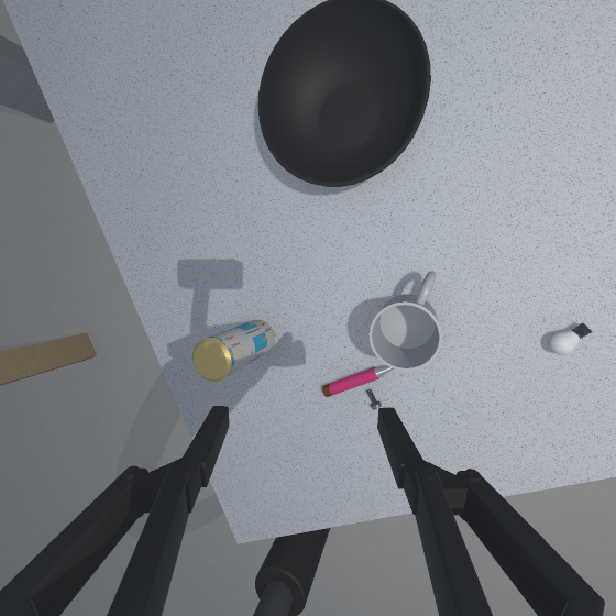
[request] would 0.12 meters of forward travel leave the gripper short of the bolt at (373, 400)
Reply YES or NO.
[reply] YES
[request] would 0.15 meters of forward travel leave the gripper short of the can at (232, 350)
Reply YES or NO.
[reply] YES
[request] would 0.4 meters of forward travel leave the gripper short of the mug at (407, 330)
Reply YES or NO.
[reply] NO
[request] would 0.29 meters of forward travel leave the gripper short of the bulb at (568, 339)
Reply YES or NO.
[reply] NO
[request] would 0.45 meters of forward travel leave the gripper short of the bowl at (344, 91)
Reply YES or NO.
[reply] NO
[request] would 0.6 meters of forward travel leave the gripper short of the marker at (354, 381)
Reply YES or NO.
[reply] NO
